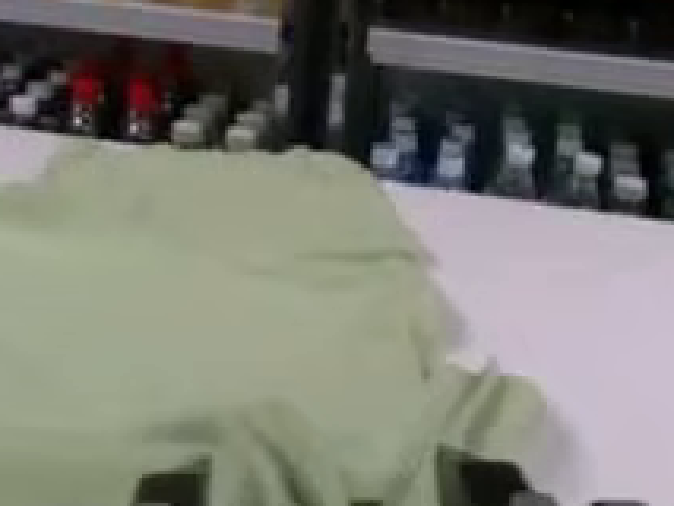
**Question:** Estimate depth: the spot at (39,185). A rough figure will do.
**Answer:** Approx. 50 centimetres

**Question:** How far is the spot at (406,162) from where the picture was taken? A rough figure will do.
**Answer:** Approx. 134 centimetres

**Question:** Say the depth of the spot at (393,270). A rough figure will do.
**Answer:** Approx. 45 centimetres

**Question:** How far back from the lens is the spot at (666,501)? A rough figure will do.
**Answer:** Approx. 33 centimetres

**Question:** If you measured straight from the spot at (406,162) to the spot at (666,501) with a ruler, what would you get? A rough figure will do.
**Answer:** Approx. 103 centimetres

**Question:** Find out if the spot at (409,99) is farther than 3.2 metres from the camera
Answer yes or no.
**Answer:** No

